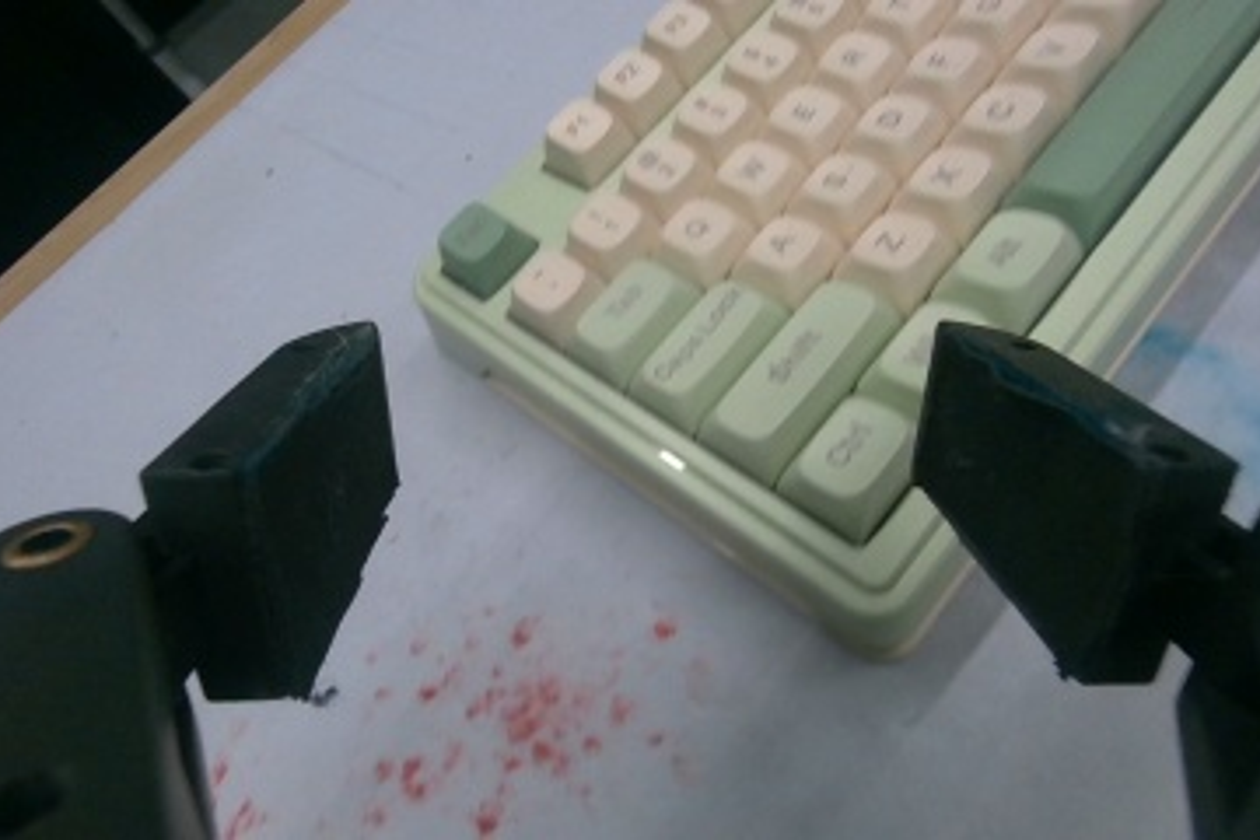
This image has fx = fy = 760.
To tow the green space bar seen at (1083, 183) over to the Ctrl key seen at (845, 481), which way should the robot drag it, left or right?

left

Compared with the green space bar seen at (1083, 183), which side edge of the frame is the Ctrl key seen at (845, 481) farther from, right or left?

right

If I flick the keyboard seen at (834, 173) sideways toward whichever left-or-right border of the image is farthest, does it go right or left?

left

